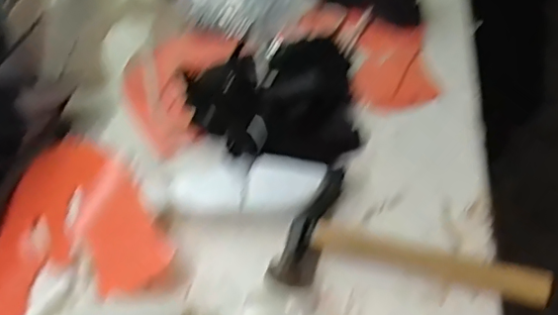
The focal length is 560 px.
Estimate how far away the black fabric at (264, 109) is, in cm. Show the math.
Endpoints: (186, 101), (351, 101)
Physical span ~ 19.6 cm
Span in the image = 351 - 186 = 165 px
Distance = focal length * physical span / span in the image = 560 * 19.6 / 165 = 66.5 cm
